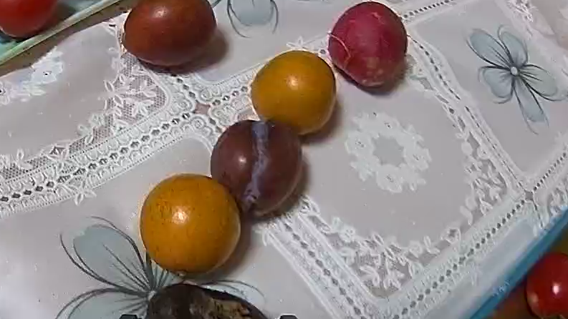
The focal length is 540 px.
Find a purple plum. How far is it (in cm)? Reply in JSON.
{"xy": [256, 165], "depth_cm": 20.6}
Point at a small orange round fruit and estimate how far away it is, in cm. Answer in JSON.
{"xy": [190, 224], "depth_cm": 18.8}
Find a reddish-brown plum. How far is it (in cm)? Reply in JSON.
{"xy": [169, 26], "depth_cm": 22.5}
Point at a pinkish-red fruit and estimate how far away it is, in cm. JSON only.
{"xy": [367, 43], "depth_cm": 23.9}
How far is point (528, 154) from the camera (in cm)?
27.4
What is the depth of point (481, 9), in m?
0.316
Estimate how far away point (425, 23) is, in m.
0.292
